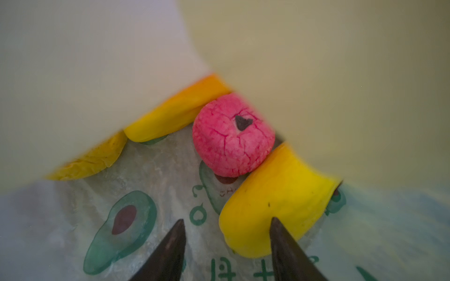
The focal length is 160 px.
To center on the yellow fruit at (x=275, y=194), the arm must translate right.
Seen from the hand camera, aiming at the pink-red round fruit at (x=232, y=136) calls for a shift up.
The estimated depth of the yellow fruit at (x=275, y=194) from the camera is 0.106 m.
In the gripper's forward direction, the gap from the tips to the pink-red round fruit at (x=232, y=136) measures 0.042 m.
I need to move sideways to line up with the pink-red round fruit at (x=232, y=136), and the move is 0.006 m right.
